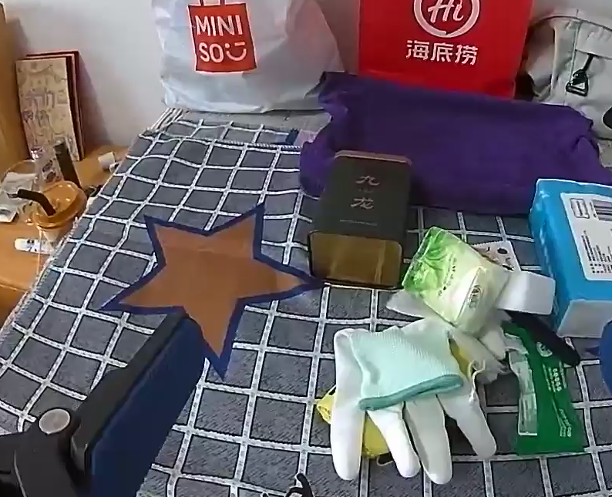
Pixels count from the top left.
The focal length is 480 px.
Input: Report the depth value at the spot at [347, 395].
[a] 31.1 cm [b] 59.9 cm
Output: [a]
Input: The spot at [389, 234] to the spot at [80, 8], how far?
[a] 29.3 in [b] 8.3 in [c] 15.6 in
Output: [a]
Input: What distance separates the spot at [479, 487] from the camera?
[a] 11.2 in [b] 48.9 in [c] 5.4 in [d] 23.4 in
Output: [a]
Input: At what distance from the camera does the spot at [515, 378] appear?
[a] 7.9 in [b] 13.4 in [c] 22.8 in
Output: [b]
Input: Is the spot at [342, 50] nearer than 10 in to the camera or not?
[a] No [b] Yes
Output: [a]
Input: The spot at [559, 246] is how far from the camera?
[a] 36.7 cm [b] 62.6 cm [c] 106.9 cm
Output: [a]
